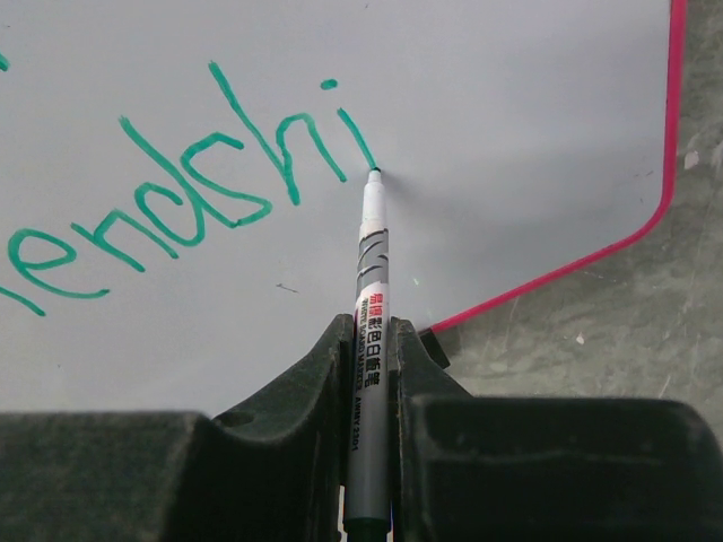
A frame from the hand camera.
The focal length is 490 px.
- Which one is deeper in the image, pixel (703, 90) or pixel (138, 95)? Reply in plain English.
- In this photo, of pixel (138, 95) and pixel (703, 90), the more distant one is pixel (703, 90).
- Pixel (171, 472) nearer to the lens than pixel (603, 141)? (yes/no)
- Yes.
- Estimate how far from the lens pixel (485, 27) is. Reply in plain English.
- Along the camera's viewing axis, pixel (485, 27) is 151 millimeters out.
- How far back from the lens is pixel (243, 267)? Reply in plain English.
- Along the camera's viewing axis, pixel (243, 267) is 207 millimeters out.
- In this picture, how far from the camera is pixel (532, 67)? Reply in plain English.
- The depth of pixel (532, 67) is 162 millimeters.
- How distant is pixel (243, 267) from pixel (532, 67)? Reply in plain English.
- The real-world distance between pixel (532, 67) and pixel (243, 267) is approximately 134 millimeters.
